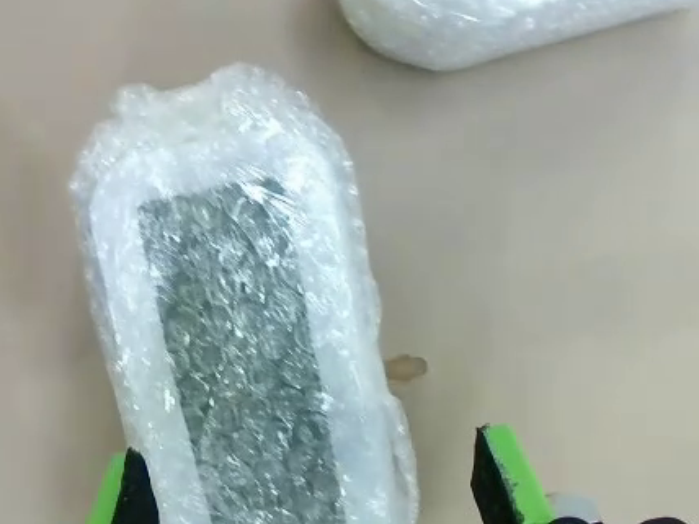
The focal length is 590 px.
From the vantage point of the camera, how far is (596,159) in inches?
8.54

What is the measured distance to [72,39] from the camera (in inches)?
7.47

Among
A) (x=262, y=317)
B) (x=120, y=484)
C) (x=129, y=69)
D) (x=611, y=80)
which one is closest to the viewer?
(x=120, y=484)

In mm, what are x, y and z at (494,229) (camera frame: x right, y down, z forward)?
(54, -12, 215)

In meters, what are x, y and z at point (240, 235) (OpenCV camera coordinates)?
(-0.029, -0.007, 0.155)

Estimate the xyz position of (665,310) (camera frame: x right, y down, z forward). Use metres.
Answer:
(0.136, 0.019, 0.229)

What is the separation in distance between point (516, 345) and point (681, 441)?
0.107m

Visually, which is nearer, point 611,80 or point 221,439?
point 221,439

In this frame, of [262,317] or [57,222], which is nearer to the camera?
[262,317]

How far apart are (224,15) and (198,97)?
0.059m

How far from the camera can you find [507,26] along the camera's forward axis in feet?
0.468

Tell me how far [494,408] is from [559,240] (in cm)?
7.0

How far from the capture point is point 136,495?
118mm

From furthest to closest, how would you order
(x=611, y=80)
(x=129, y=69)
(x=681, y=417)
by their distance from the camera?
(x=681, y=417), (x=611, y=80), (x=129, y=69)

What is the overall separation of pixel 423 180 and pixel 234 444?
0.368ft

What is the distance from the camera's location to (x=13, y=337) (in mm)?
200

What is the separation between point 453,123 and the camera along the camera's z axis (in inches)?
8.23

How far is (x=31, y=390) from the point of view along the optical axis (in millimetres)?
204

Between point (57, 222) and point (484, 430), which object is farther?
point (57, 222)

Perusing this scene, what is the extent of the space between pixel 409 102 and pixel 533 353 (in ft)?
0.350

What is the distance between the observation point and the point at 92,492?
0.693 feet

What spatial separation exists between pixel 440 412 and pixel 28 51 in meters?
0.209

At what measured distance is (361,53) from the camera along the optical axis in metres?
0.202
